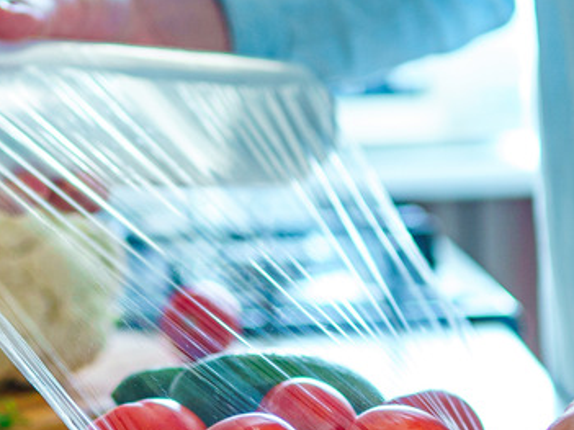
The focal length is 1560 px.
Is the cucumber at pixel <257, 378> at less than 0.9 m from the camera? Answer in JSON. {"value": true}
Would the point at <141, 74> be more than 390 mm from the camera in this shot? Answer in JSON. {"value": true}
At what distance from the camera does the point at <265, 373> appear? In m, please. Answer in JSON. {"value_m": 0.659}
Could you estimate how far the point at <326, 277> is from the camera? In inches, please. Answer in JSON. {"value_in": 29.4}
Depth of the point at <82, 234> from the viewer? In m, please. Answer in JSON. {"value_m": 0.707}
